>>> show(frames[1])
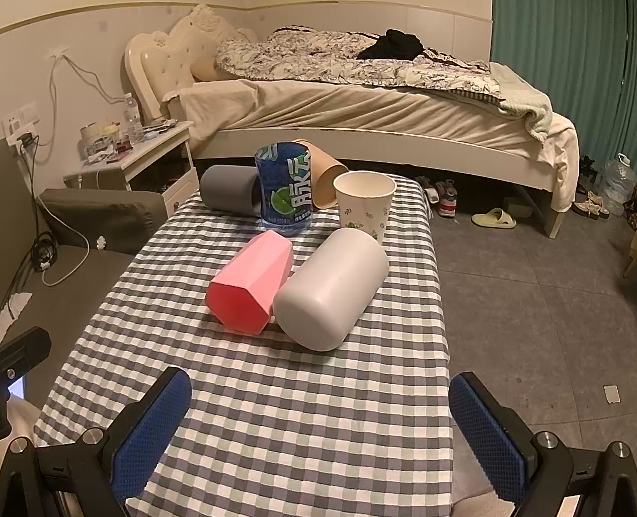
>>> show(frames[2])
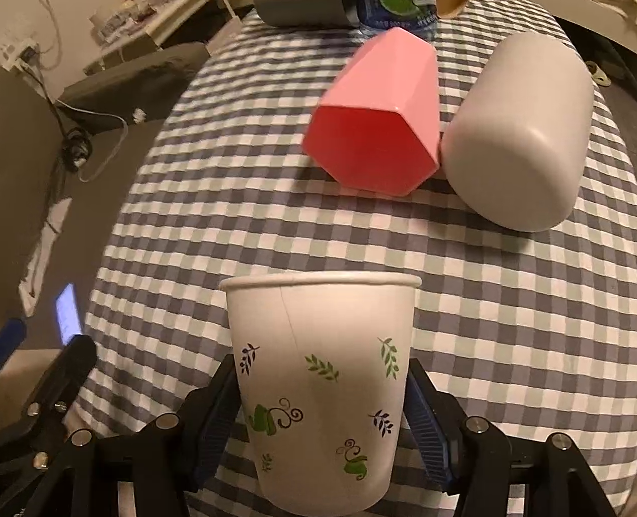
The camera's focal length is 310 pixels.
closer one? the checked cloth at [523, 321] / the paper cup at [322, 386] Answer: the paper cup
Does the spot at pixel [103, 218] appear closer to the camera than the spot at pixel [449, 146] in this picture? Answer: nope
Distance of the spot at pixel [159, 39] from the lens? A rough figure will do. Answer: 66 cm
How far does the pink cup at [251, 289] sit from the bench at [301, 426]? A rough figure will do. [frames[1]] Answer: 12 cm
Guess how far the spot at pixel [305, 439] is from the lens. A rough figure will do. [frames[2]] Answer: 8 cm
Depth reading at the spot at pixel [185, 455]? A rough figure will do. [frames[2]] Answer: 6 cm
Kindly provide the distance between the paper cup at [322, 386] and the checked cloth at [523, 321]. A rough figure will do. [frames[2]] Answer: 11 cm
